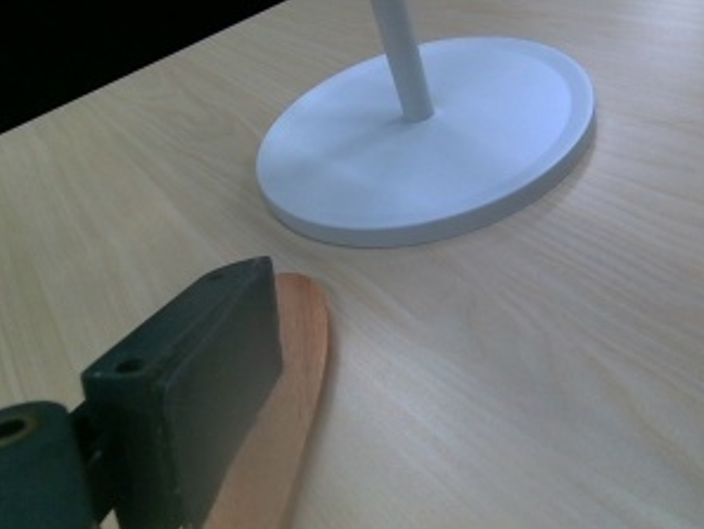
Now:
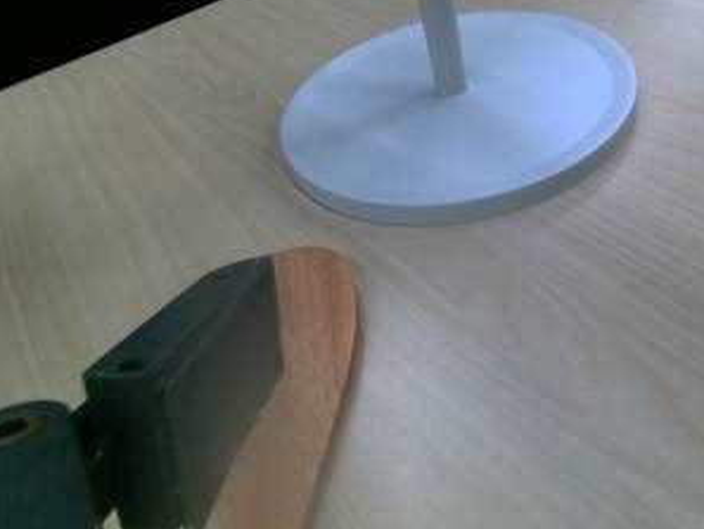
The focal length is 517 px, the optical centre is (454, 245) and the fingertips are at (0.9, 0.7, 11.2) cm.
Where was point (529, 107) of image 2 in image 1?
[492, 128]
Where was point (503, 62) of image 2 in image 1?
[467, 86]
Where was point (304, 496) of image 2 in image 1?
[278, 511]
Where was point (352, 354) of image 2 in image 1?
[323, 374]
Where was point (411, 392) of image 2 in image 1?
[379, 407]
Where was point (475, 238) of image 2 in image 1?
[441, 256]
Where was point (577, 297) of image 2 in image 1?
[538, 307]
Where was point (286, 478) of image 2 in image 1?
[260, 495]
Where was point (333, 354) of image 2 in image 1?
[305, 375]
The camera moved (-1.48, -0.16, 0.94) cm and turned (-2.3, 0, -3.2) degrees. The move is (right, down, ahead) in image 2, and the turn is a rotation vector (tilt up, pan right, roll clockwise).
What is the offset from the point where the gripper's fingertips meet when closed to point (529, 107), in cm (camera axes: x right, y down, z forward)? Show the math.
In image 1: (492, 128)
Lens distortion: small
Corrected for the turn = (492, 128) rotated by (2.3, 0, 3.2) degrees = (499, 108)
Shift in x = 499 - 529 = -30 px
Pixels from centre = 499 - 454 = 45 px
Depth = (focal length * move right - pixels from centre * move ahead) / shift = (517 * (-1.48) - 45 * 0.94) / (-30) = (-765.16 - 42.3) / (-30) = -807.46 / (-30) = 26.9 cm
Right of the camera = (x - centre x) * depth / focal length = (529 - 454) * 26.9 / 517 = 3.9 cm
Down from the camera = (y - centre y) * depth / focal length = (107 - 245) * 26.9 / 517 = -7.2 cm
Offset = (right, down, depth) - fingertips = (3.9, -7.2, 26.9) - (0.9, 0.7, 11.2) = (3.0, -7.9, 15.7) cm
Is that point where the fingertips would close? no
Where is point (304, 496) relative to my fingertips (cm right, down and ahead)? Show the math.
In image 1: (278, 511)
Lens distortion: small
Corrected for the turn = (278, 511) rotated by (2.3, 0, 3.2) degrees = (268, 475)
Shift in x = 268 - 304 = -36 px
Pixels from centre = 268 - 454 = -186 px
Depth = (focal length * move right - pixels from centre * move ahead) / shift = (517 * (-1.48) - (-186) * 0.94) / (-36) = (-765.16 - (-174.84)) / (-36) = -590.32 / (-36) = 16.4 cm
Right of the camera = (x - centre x) * depth / focal length = (304 - 454) * 16.4 / 517 = -4.8 cm
Down from the camera = (y - centre y) * depth / focal length = (496 - 245) * 16.4 / 517 = 8.0 cm
Offset = (right, down, depth) - fingertips = (-4.8, 8.0, 16.4) - (0.9, 0.7, 11.2) = (-5.7, 7.3, 5.2) cm
Is that point where the fingertips would close? no
